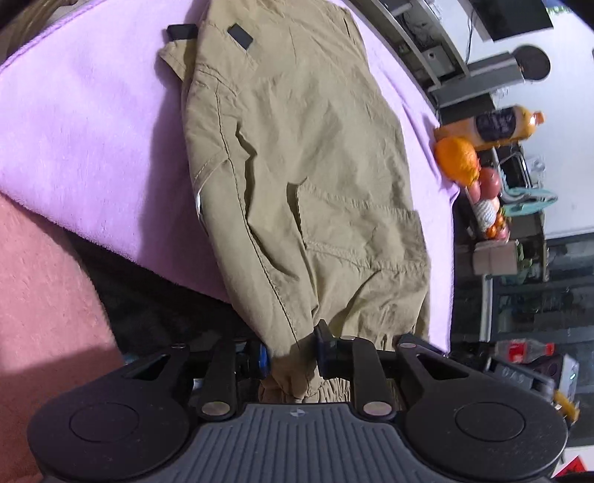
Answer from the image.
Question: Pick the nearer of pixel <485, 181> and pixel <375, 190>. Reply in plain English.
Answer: Going with pixel <375, 190>.

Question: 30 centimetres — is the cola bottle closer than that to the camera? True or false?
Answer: False

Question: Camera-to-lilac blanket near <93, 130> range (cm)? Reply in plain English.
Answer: 11.4 centimetres from the camera.

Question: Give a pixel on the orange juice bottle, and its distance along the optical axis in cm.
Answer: <498, 126>, 43.1 centimetres

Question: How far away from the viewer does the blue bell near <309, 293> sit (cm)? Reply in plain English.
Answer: This image doesn't seem to have a blue bell in it.

